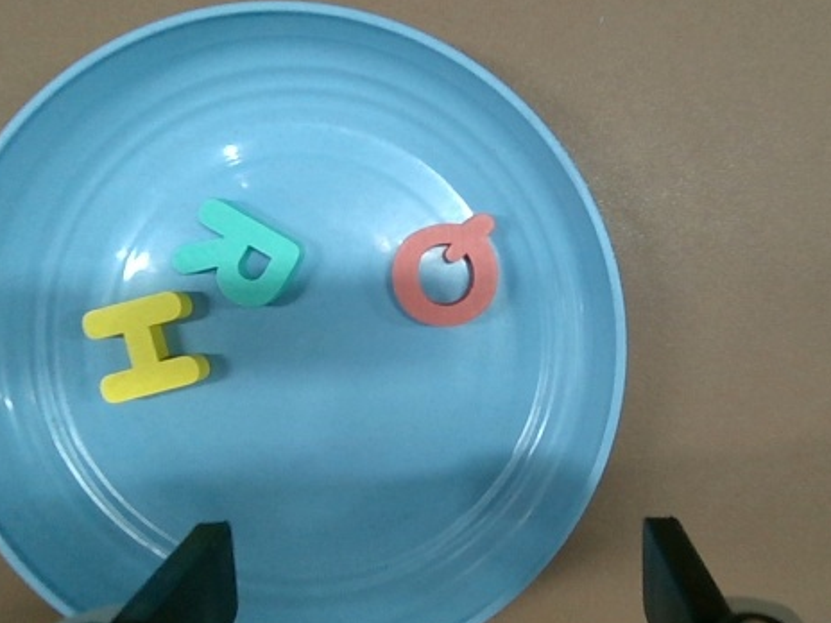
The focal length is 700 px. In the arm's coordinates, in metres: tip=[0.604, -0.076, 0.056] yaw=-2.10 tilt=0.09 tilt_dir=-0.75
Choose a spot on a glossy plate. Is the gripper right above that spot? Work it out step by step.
Glossy plate: at (500, 543)
Spot straight below the gripper: (446, 460)
Gap right in the image: about 0.015 m
Gap up in the image: about -0.022 m
Image right, in the arm's axes = (cos(yaw), sin(yaw)) = (cos(-2.10), sin(-2.10)) = (-0.505, -0.863)
Image up, in the arm's axes = (-sin(yaw), cos(yaw)) = (0.863, -0.505)
Move = gap right * image right + gap up * image up = 0.015 * (-0.505, -0.863) + (-0.022) * (0.863, -0.505) = (-0.027, -0.002) m
Target = tip + move = (0.604, -0.076) + (-0.027, -0.002) = (0.577, -0.078) m
Length of the move = sqrt((-0.027)^2 + (-0.002)^2) = 0.027 m
Lined up (within 0.02 m)? 0.027 >= 0.02, so no
